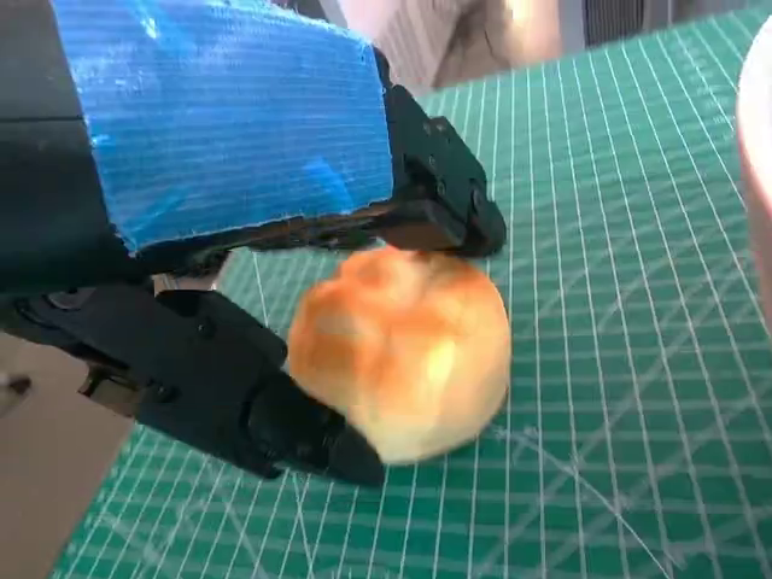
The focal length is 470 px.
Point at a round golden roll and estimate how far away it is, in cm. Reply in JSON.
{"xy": [401, 343], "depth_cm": 12.6}
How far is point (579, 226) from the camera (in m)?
0.20
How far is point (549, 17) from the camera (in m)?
2.06
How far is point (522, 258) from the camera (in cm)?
20.1
